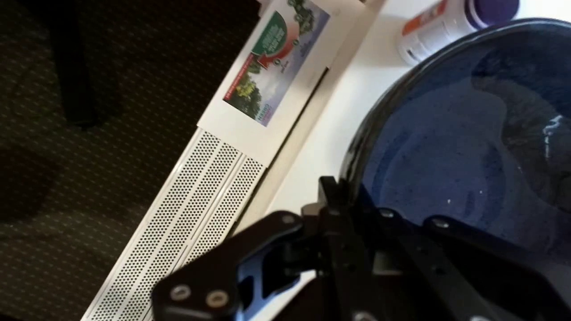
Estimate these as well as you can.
am i right that pixel 424,96 is further from camera than pixel 339,239
Answer yes or no.

yes

am i right that pixel 97,186 is further from camera than the bowl at pixel 446,146
Answer yes or no.

yes

am i right that pixel 498,155 is further from camera than pixel 215,203
Answer yes or no.

no

am i right that pixel 517,117 is further from camera than pixel 33,224
Answer yes or no.

no

